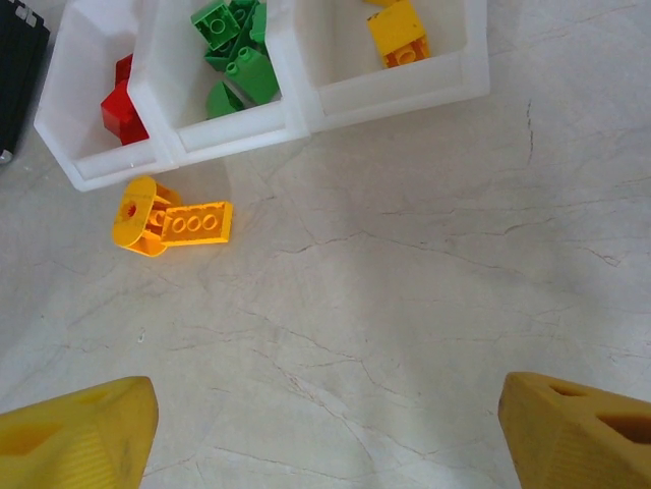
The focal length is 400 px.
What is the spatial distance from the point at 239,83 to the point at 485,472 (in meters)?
0.320

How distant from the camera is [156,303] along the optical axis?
335 mm

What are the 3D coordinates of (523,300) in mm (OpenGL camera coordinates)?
(115, -31, -226)

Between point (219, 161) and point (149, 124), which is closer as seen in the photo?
point (149, 124)

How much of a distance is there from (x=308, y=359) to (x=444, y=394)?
0.088m

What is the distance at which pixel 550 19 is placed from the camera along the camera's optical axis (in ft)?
0.877

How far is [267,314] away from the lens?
290mm

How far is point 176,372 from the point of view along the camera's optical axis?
1.006 ft

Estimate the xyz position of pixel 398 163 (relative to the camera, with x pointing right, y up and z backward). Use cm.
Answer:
(5.5, 5.8, -28.2)

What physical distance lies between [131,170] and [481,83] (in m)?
0.284

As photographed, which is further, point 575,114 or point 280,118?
point 280,118

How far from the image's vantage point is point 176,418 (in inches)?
11.62

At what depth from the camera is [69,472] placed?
0.064 meters

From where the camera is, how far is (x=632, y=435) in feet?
0.233

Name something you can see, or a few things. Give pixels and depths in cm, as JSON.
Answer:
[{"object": "yellow bin", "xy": [397, 92], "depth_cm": 25.5}, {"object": "orange legos", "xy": [174, 218], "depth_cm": 34.1}]

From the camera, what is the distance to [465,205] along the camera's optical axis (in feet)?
0.837

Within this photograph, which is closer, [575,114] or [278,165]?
[575,114]

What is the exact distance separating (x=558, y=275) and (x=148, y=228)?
0.978ft
